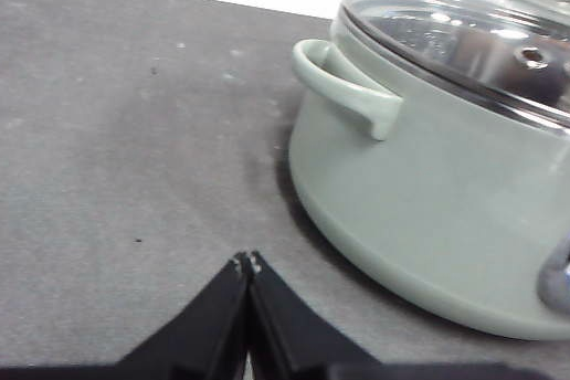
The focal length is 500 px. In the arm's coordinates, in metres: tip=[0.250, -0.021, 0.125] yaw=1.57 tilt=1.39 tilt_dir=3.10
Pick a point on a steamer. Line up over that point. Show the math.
Steamer: at (449, 212)
Where the gripper would land: below the image
Gap right in the image ≈ 0.106 m
Gap up in the image ≈ 0.096 m
Image right, in the arm's axes = (cos(yaw), sin(yaw)) = (cos(1.57), sin(1.57)) = (0.001, 1.000)
Image up, in the arm's axes = (-sin(yaw), cos(yaw)) = (-1.000, 0.001)
Move = gap right · image right + gap up · image up = 0.106 · (0.001, 1.000) + 0.096 · (-1.000, 0.001) = (-0.096, 0.106) m
New position = tip + move = (0.250, -0.021) + (-0.096, 0.106) = (0.154, 0.085) m
Length of the move = √((-0.096)² + 0.106²) = 0.143 m
Lined up already (within 0.02 m)? 0.143 ≥ 0.02, so no
